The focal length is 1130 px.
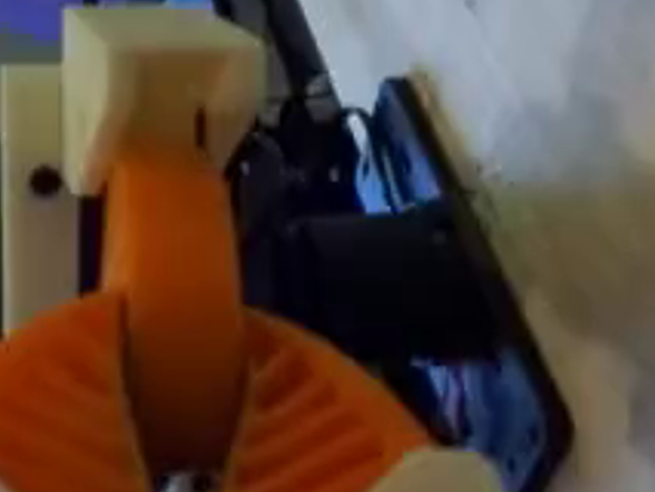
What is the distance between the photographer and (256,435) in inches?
6.66

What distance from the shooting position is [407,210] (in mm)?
485

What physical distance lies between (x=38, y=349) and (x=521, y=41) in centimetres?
29.5

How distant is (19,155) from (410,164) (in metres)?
0.264

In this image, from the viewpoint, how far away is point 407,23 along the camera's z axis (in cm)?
52.9

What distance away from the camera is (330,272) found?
0.442 metres

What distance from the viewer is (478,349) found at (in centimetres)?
45.6

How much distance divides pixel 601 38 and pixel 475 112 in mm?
95

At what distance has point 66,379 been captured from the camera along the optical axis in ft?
0.554

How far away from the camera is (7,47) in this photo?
3458 mm

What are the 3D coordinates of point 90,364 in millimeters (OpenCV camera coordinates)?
(-37, 18, 172)

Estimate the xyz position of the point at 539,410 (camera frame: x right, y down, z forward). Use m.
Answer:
(0.073, 0.058, 0.411)

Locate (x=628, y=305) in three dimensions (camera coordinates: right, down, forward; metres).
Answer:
(0.094, 0.019, 0.372)

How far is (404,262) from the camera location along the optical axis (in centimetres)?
45.4

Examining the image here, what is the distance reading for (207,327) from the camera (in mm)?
180
